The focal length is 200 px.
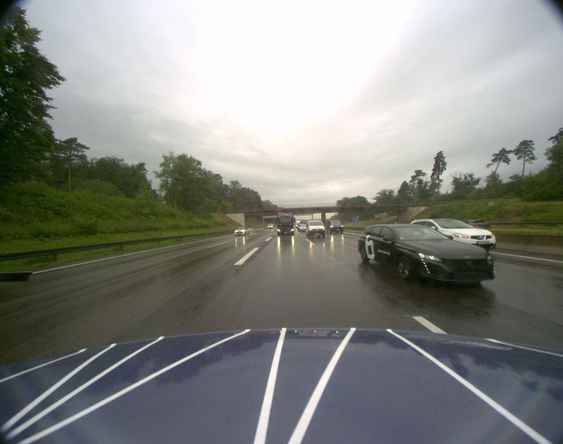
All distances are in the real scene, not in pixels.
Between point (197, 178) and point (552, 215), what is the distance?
2241 inches

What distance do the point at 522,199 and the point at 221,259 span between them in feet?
193

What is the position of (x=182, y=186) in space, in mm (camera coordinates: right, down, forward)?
(-20040, -7197, 42269)

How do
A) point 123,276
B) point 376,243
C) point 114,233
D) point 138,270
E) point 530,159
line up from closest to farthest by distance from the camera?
point 376,243 < point 123,276 < point 138,270 < point 114,233 < point 530,159

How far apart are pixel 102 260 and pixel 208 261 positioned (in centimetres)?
583

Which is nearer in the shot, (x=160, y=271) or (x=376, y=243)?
(x=376, y=243)

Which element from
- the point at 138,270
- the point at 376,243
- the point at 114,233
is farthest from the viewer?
the point at 114,233

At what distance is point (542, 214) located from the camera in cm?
2875

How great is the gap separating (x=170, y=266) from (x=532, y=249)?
50.1 feet

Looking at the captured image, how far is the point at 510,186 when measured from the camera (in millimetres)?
59767

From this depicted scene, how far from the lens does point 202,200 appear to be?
1612 inches

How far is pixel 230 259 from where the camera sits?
33.1 ft

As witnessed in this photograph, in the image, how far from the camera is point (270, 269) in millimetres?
7499

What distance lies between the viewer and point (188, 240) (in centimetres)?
2301

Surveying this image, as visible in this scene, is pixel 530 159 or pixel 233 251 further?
pixel 530 159

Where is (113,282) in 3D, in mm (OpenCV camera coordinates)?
(-5233, 1910, 6461)

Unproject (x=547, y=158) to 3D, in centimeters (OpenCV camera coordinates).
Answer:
(4960, -1175, 3728)

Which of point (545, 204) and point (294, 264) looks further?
point (545, 204)

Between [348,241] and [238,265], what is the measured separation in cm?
1121

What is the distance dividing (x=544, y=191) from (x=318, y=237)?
43922 mm

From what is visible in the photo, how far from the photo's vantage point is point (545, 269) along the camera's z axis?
7.95 m

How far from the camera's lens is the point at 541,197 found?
36.0 m

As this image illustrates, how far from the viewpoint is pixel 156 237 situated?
20431mm
